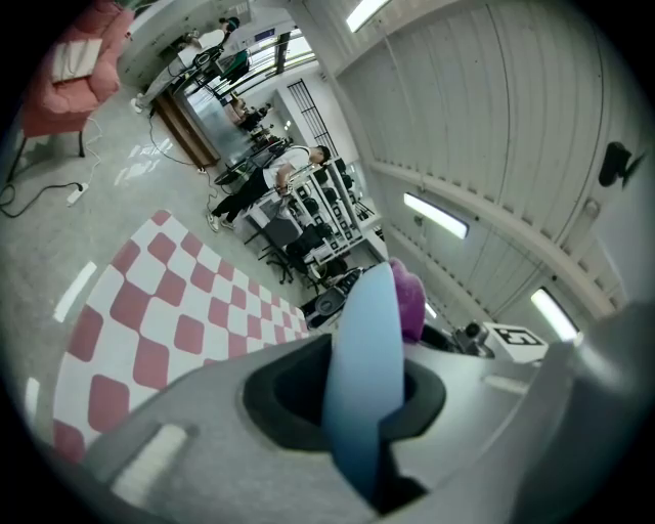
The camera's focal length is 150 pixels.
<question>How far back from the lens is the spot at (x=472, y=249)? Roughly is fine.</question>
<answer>~2.0 meters</answer>
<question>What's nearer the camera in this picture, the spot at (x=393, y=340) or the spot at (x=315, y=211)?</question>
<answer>the spot at (x=393, y=340)</answer>
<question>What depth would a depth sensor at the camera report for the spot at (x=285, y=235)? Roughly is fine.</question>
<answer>~2.1 meters</answer>
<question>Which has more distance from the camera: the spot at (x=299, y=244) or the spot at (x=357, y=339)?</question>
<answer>the spot at (x=299, y=244)</answer>
